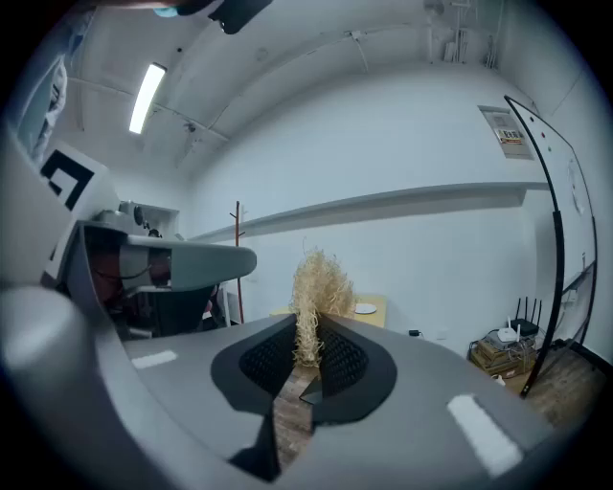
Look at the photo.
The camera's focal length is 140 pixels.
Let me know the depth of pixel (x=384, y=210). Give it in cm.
approximately 101 centimeters
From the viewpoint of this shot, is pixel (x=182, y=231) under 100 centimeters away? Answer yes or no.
no
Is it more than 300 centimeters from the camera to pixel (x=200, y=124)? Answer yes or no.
no
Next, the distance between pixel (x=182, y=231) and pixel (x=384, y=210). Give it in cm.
approximately 373 centimeters
